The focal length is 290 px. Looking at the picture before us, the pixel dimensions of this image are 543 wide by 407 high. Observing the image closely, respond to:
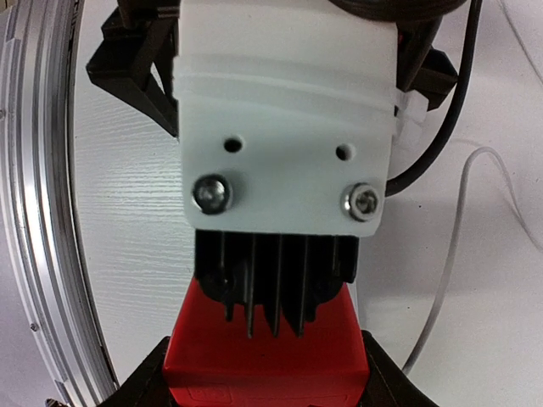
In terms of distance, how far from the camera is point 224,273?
0.214 feet

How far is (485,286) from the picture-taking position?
19.5cm

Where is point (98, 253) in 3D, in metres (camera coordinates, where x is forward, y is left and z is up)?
(0.234, 0.152, -0.045)

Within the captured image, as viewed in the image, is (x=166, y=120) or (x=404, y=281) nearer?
(x=166, y=120)

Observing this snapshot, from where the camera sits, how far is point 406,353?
0.697 ft

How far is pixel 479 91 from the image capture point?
17.2 centimetres

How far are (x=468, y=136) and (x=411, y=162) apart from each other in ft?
0.177

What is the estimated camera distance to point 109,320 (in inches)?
9.67

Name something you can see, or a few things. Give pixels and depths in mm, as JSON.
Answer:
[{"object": "red plug", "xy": [265, 360], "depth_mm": 71}]

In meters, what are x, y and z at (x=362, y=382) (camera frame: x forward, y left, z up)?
(0.069, -0.027, -0.050)

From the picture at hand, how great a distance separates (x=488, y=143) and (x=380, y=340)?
182 mm

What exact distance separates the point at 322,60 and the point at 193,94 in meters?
0.025

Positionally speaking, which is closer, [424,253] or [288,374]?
[288,374]

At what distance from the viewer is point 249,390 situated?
6.9 centimetres

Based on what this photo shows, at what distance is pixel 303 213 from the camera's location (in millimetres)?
55

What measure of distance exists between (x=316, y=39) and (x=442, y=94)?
3.12 inches

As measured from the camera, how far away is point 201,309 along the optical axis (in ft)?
0.289

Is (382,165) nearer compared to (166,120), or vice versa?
(382,165)
